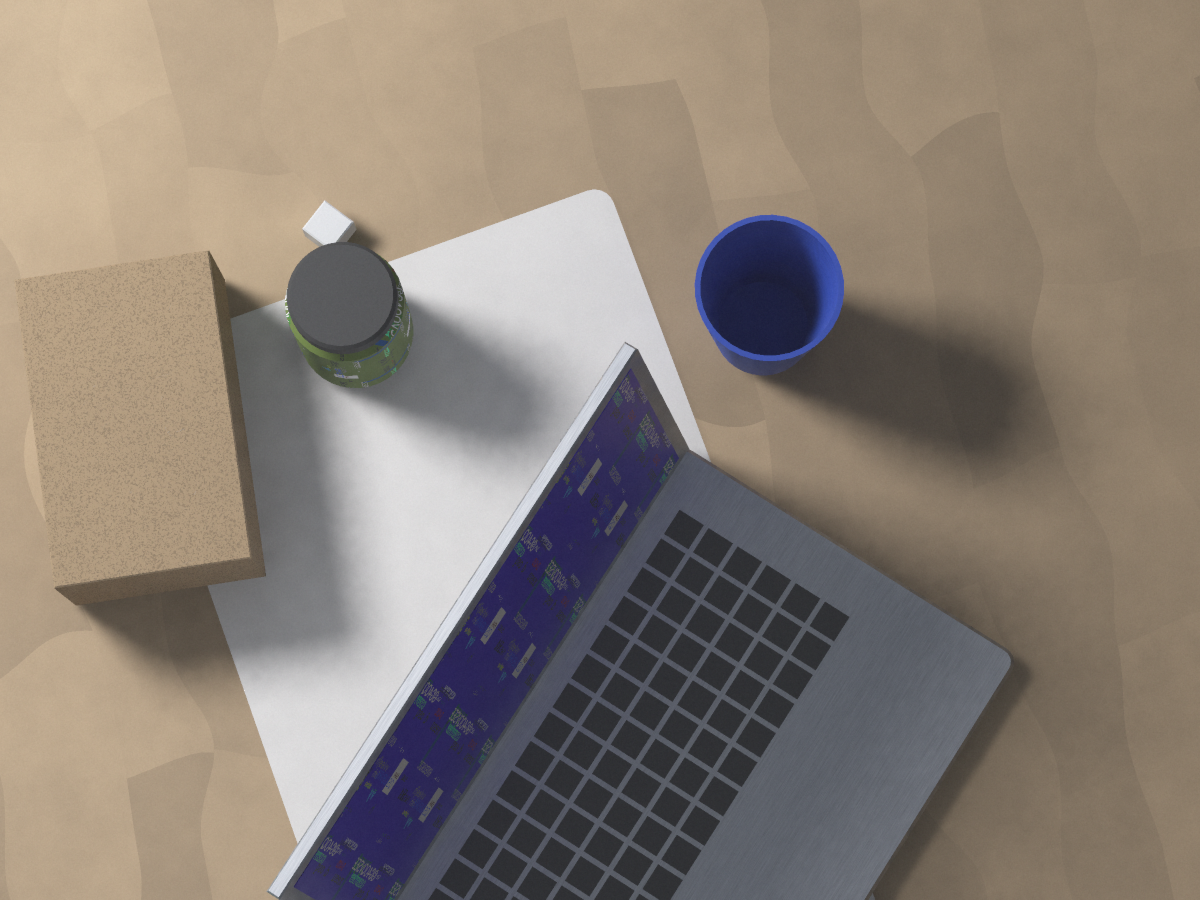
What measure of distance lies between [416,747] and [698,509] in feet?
0.812

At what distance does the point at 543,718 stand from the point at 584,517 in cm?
14.6

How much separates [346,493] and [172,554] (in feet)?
0.408

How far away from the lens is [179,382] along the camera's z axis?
196.9 centimetres

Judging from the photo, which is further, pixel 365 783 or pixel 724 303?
pixel 724 303

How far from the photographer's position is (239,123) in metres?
2.073

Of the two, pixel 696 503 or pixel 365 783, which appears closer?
pixel 365 783

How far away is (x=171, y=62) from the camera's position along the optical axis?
81.85 inches

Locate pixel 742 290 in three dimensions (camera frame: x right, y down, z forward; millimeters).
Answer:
(80, -90, 2049)

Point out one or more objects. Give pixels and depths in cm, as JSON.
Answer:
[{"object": "cup", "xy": [768, 292], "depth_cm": 204.9}, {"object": "block", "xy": [328, 226], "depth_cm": 204.1}]

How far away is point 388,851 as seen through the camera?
1.918 metres

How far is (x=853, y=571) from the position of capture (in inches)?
79.29

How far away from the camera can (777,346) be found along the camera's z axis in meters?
2.044

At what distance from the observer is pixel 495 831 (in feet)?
6.535

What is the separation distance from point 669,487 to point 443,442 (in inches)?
5.11

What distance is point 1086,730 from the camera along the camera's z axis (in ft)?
6.597

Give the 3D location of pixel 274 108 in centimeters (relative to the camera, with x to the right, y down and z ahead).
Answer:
(-18.5, -19.4, 207.4)
